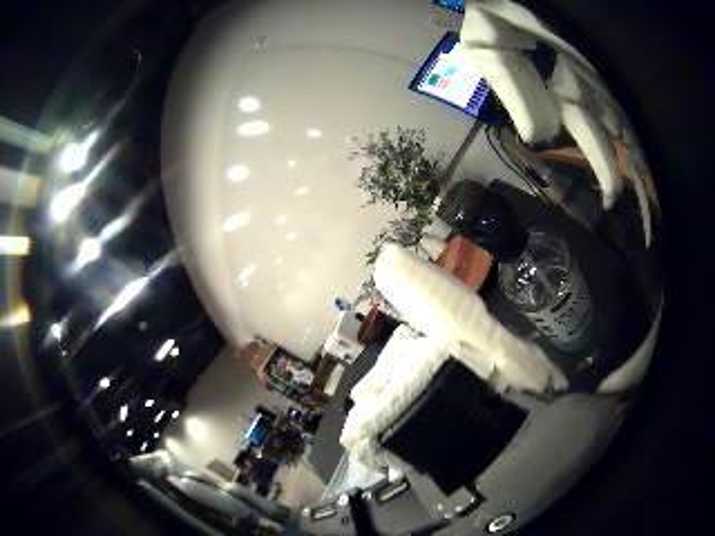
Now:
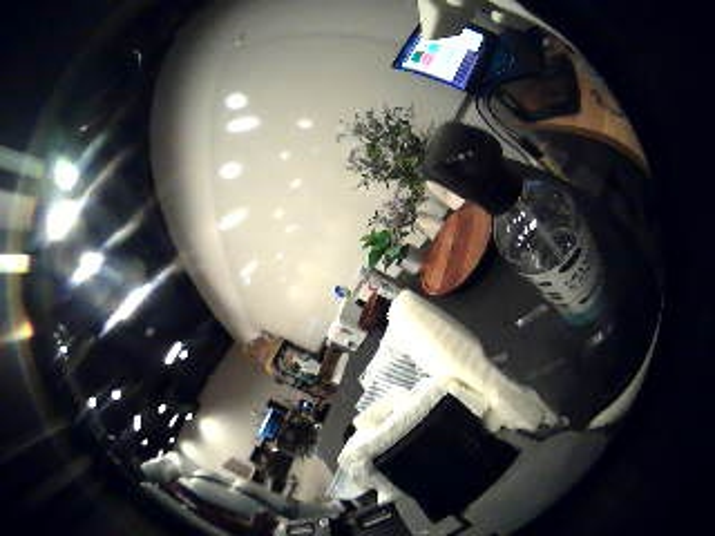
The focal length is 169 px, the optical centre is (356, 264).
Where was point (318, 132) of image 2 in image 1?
[327, 144]
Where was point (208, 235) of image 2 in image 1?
[210, 235]
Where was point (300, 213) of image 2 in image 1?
[305, 223]
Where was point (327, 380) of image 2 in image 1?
[320, 390]
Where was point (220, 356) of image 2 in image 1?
[211, 357]
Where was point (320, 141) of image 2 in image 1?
[329, 153]
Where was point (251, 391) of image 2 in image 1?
[240, 395]
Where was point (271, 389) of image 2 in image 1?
[261, 395]
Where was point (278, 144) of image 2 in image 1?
[286, 151]
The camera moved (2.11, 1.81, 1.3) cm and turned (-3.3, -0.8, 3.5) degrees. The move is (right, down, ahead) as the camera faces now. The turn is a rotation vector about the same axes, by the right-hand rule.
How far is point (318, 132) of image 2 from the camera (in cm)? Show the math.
Match in image 1: (327, 144)
Lens distortion: too large to triangulate
Estimated depth ~ 63.0 cm
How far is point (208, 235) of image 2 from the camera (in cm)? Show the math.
Match in image 1: (210, 235)
Lens distortion: too large to triangulate
Estimated depth ~ 147.8 cm
